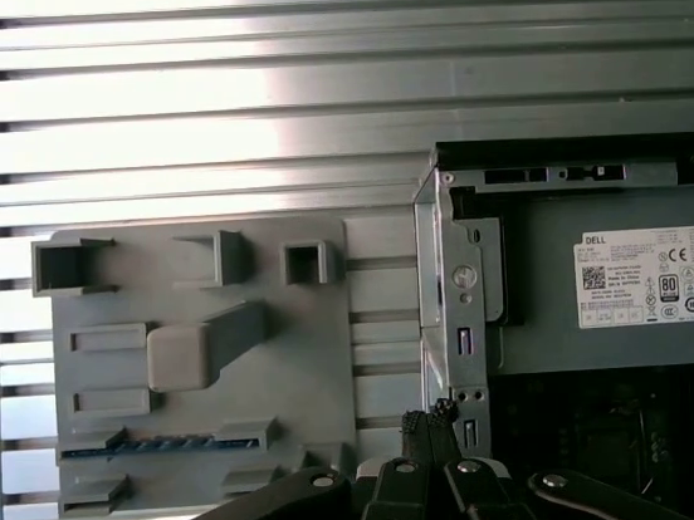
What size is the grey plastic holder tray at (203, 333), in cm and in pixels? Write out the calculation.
Real size ≈ 21.8 cm
Edge pixels: (55, 374), (350, 357)
Size in the image = √((350 - 55)² + (374 - 357)²) = 295 px
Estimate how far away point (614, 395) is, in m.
0.36
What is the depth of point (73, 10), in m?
0.38
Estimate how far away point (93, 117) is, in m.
0.38
